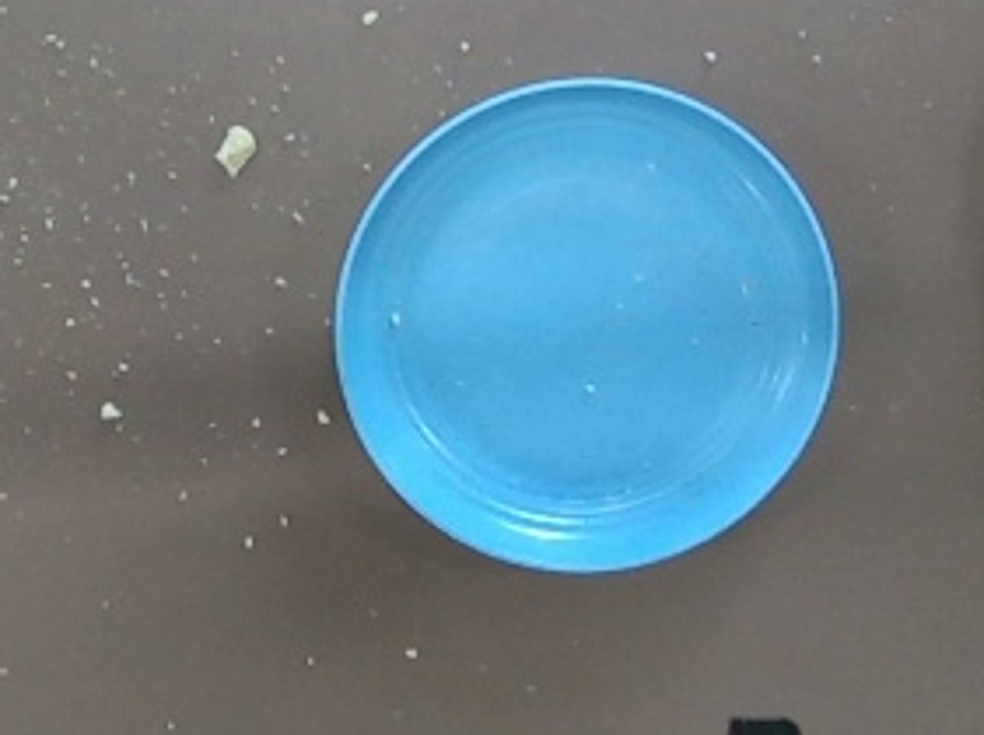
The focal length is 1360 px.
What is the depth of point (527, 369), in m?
0.553
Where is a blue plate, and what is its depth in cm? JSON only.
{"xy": [590, 306], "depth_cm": 54.9}
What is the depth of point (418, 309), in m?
0.548
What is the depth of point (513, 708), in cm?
57.9
